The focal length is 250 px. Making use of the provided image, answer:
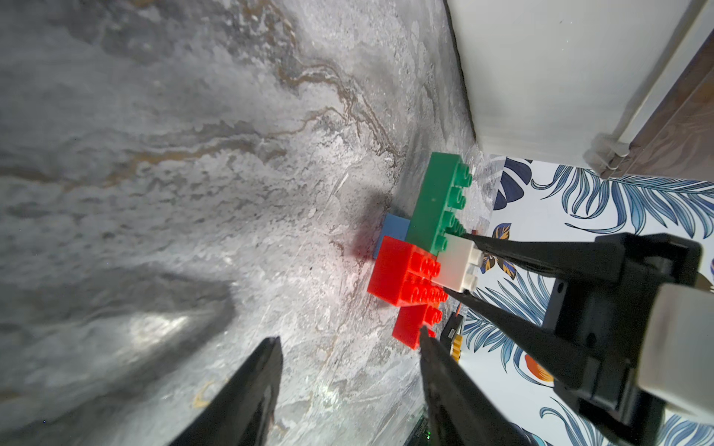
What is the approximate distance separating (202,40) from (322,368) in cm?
16.5

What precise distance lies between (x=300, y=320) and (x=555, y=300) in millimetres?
186

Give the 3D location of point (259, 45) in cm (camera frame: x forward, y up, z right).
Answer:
(8.5, 5.3, -3.1)

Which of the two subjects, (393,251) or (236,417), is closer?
(236,417)

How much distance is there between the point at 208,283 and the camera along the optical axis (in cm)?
8.8

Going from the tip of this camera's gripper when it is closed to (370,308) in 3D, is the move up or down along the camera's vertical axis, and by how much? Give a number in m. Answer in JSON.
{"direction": "down", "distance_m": 0.020}

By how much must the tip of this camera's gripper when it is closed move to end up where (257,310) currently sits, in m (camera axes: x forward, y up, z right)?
(0.012, 0.011, -0.041)

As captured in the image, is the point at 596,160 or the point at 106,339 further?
the point at 596,160

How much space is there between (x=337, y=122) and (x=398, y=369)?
10.49 inches

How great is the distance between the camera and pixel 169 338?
82mm

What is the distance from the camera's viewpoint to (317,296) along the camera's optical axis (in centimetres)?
13.7

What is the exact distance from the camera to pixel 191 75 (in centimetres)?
7.1

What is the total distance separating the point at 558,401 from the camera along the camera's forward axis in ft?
1.841

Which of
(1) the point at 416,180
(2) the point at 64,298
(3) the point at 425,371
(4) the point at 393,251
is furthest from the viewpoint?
(1) the point at 416,180

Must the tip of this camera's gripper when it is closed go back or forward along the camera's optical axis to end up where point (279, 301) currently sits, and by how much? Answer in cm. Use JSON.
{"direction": "forward", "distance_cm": 2.1}

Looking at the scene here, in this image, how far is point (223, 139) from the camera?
0.082m

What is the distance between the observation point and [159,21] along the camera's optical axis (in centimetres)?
6.4

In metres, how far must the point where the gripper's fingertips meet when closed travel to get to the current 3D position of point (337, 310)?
0.063

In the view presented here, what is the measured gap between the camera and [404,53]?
0.155 m

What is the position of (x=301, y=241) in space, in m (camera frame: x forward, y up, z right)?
(0.120, -0.013, -0.024)

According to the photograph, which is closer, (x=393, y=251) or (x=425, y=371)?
(x=425, y=371)

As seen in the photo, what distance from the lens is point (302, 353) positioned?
0.138 m

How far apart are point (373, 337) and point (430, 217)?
0.111 meters

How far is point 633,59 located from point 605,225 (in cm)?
55.4

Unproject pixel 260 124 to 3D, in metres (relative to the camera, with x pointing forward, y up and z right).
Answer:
(0.091, 0.030, -0.033)

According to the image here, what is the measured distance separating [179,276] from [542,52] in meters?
0.244

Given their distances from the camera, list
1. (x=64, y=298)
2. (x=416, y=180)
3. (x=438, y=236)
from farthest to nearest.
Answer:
1. (x=416, y=180)
2. (x=438, y=236)
3. (x=64, y=298)
